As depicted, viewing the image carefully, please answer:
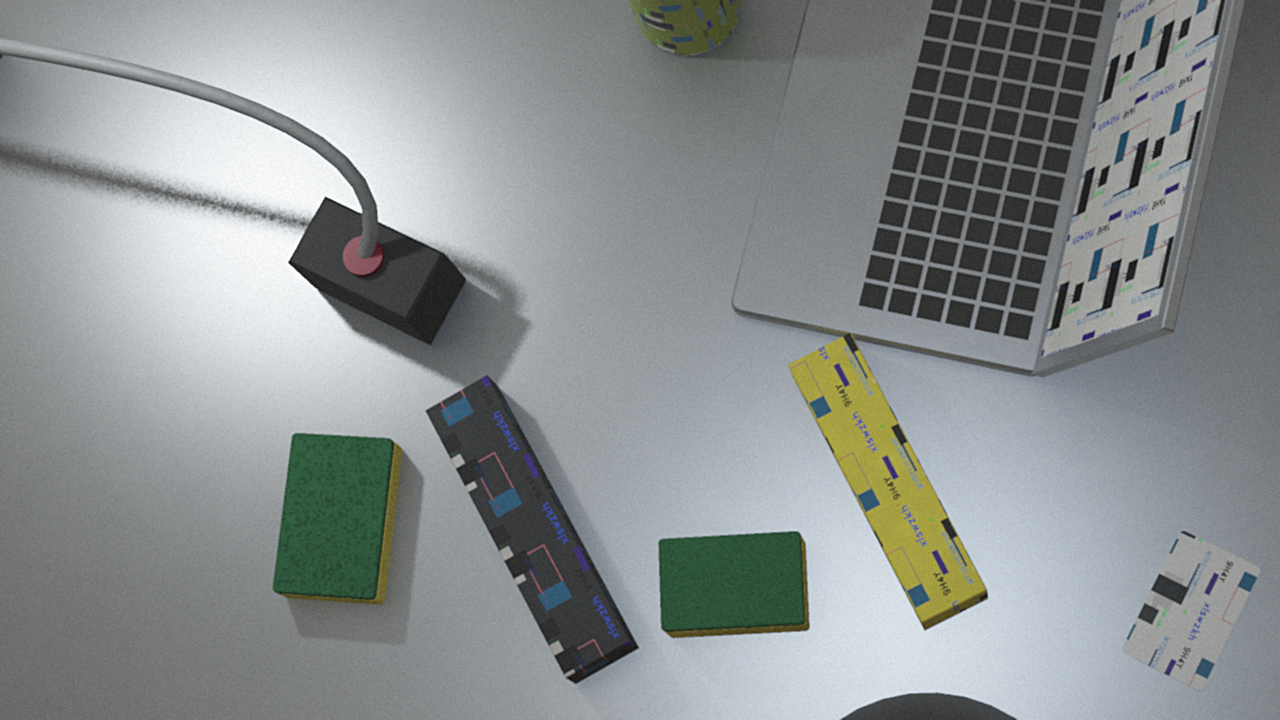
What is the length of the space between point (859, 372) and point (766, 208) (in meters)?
0.138

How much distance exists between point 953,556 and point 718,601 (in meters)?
0.148

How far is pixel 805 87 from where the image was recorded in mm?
1569

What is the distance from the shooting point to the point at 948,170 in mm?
1539

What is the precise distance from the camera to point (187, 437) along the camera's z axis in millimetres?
1592

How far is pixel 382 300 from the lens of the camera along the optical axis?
59.98 inches

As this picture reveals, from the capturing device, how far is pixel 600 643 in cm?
147.6

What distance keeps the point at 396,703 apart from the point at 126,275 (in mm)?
359

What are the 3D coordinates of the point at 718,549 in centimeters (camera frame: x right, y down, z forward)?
(4.9, 11.9, 147.7)

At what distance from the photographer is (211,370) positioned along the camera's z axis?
160.1 centimetres

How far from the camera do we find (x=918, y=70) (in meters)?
1.558

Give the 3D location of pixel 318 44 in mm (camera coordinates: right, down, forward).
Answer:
(-225, -221, 1648)

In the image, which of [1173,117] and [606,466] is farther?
[606,466]

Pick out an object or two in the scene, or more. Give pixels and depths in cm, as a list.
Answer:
- laptop (989, 175): 153.3 cm
- sponge (733, 584): 147.0 cm

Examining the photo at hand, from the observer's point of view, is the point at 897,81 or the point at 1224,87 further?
the point at 897,81

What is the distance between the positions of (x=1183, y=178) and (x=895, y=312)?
0.237 meters

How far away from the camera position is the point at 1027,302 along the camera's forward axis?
1.508 m

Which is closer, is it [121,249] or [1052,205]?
[1052,205]
